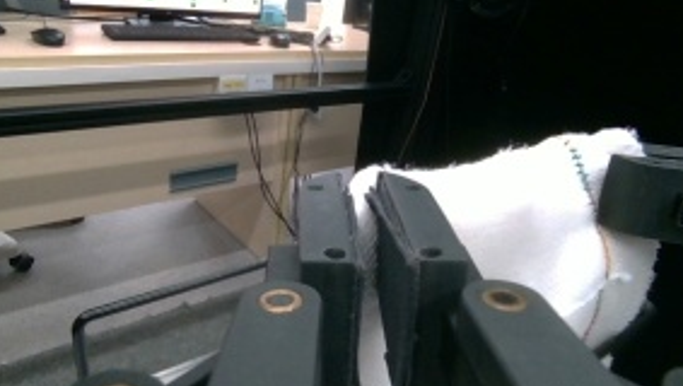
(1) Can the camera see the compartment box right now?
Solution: No
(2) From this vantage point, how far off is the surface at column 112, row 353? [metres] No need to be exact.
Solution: The depth is 1.3 m.
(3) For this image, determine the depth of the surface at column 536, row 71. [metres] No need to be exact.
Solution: Around 1.3 m.
